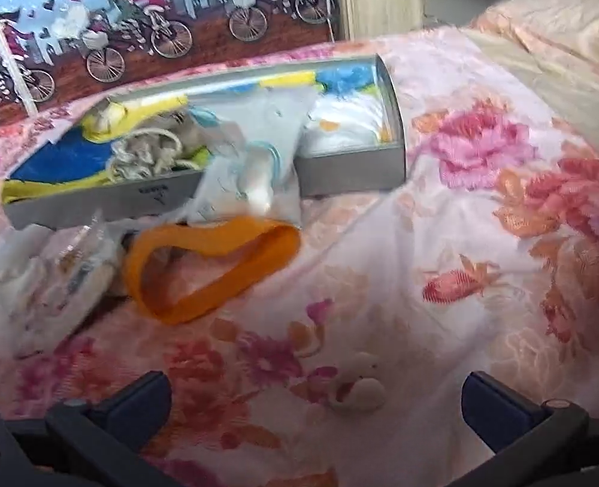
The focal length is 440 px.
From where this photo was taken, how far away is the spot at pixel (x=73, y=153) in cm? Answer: 44.3 centimetres
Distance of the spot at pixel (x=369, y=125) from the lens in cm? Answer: 32.3 centimetres
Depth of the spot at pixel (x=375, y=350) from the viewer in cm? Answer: 21.8 centimetres
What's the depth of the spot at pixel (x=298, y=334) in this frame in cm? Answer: 23.3 centimetres
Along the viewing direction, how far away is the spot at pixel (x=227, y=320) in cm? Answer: 24.1 centimetres
